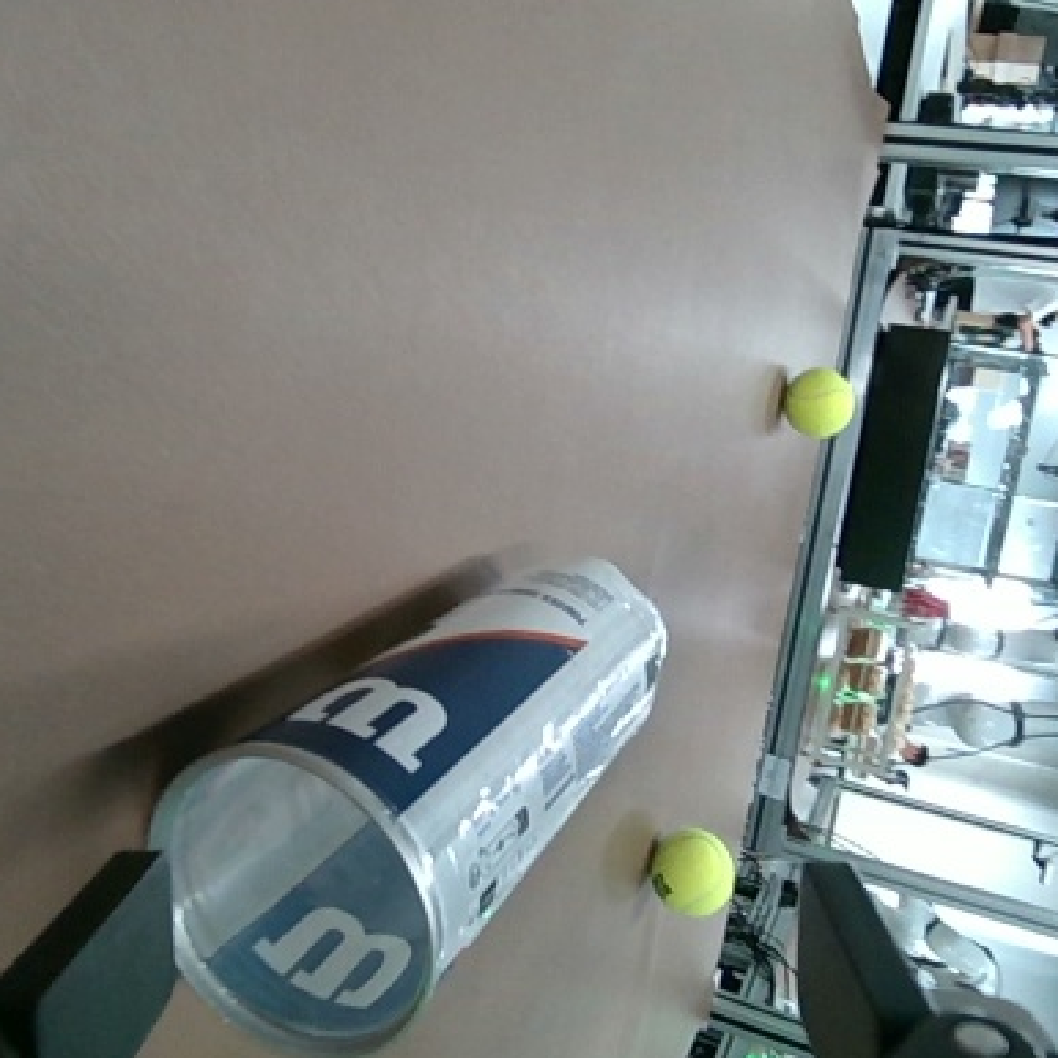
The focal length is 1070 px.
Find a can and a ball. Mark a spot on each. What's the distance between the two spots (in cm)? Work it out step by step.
Can: pixel (346, 842), depth: about 25.2 cm
Ball: pixel (694, 864), depth: about 83.8 cm
Gap across the image: about 25.3 cm
Depth gap = 83.8 - 25.2 = 58.6 cm
Straight-line distance = sqrt(gap across the image^2 + depth gap^2) = sqrt(25.3^2 + 58.6^2) = 63.8 cm
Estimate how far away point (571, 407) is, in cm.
46.3
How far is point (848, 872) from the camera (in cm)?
14.3
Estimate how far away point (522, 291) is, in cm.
38.7
